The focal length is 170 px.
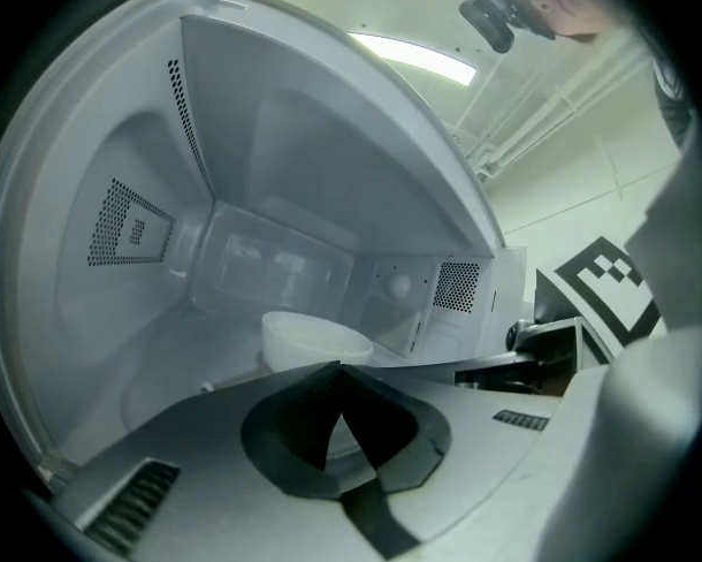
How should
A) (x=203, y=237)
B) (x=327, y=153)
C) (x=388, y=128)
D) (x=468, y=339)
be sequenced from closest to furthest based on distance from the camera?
(x=388, y=128), (x=327, y=153), (x=468, y=339), (x=203, y=237)

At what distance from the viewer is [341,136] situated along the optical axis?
76 mm

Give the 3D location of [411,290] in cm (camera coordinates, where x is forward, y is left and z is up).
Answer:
(23.4, -8.4, -1.4)

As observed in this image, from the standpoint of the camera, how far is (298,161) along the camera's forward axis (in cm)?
10.9

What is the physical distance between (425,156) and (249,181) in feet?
0.562

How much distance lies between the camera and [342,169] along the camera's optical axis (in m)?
0.108

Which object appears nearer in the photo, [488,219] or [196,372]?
[196,372]

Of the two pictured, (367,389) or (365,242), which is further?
(365,242)

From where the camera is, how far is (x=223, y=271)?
24.2 cm

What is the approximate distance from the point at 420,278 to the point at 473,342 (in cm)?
10.5

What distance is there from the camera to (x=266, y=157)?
107 mm

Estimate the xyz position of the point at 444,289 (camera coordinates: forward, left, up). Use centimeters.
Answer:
(19.7, -11.3, -1.1)

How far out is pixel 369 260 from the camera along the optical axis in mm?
324

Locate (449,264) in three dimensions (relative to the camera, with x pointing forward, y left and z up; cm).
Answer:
(19.8, -12.1, 2.0)

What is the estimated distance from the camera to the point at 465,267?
18.1cm

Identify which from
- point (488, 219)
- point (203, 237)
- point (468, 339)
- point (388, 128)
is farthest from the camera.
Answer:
point (203, 237)

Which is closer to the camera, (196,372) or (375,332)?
(196,372)

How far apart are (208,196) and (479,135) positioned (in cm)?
302.8

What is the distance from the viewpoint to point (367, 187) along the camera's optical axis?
0.122 m

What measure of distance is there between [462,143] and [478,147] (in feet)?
0.832

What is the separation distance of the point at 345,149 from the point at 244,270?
254 mm

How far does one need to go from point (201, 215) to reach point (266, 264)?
12.7cm

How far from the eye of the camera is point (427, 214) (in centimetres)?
13.1
